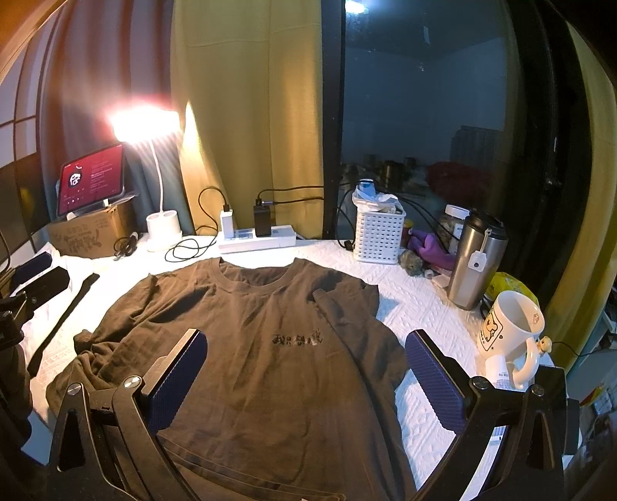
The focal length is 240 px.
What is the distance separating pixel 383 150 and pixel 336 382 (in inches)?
22.03

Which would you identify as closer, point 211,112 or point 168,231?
point 211,112

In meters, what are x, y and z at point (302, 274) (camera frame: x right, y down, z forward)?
(-0.010, 0.021, 0.435)

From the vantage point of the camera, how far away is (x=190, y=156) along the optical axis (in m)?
0.46

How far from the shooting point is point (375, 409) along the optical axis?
8.53 inches

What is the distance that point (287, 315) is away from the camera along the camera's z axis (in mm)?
352

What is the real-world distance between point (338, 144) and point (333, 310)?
0.35 metres

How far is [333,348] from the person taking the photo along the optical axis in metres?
0.29

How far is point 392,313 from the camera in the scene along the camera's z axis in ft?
1.20

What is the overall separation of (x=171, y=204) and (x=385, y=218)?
1.769 ft

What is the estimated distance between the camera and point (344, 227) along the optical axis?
57.6cm

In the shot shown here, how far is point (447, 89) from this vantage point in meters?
0.49

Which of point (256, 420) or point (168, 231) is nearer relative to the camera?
point (256, 420)

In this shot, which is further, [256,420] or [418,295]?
[418,295]

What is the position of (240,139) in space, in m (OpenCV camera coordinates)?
(-0.151, -0.279, 0.469)

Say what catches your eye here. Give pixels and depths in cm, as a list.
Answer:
- sleeve [339, 305]: 37.1 cm

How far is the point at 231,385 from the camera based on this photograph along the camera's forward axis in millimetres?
250

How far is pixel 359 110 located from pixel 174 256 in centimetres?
57.1
